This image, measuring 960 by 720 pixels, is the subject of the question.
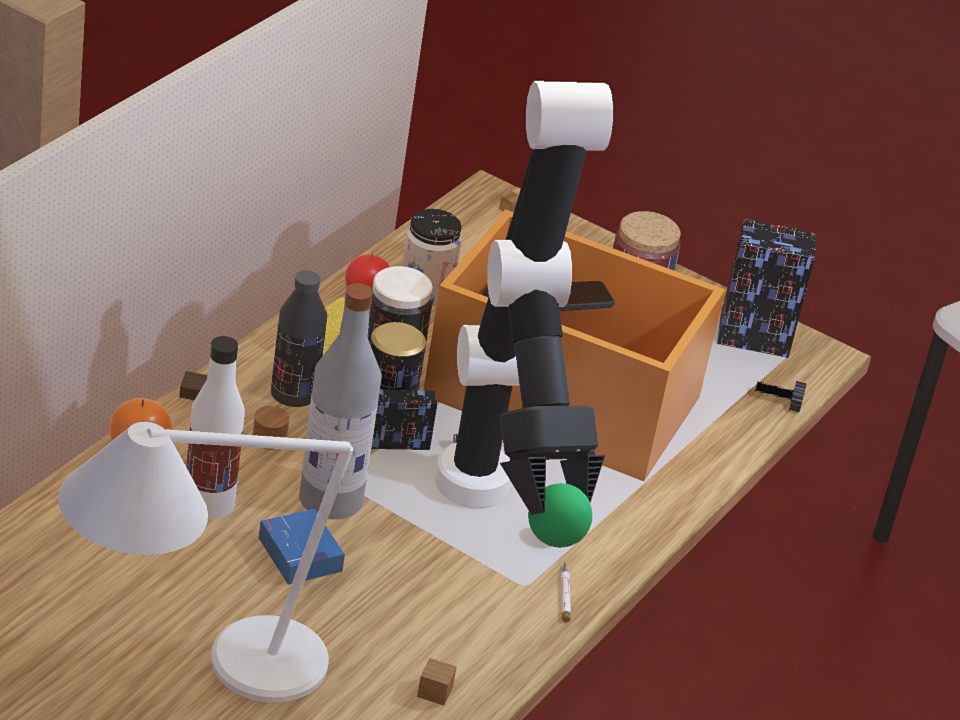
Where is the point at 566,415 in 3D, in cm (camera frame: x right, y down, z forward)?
(8.9, 5.7, 267.1)

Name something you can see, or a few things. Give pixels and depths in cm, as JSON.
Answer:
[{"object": "cylinder", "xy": [271, 422], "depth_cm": 308.5}]

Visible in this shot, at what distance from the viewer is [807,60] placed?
562.7 cm

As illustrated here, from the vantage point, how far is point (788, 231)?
3.34 meters

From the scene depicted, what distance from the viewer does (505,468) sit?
265.1 cm

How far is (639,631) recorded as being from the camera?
13.389 feet

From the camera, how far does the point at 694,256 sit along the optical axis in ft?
16.25

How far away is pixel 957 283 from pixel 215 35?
1.60m

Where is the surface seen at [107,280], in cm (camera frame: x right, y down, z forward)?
(-45.9, -9.8, 318.6)

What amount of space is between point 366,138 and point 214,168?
0.38 m

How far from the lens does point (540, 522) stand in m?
2.65

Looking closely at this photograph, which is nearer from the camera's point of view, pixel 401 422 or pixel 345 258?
pixel 401 422

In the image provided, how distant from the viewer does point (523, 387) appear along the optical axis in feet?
8.80

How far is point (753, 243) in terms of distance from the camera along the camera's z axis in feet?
10.84

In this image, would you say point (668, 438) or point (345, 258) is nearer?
point (668, 438)

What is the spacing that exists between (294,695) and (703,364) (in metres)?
0.77

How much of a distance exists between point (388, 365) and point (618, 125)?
2293mm

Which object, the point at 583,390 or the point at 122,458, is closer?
the point at 122,458
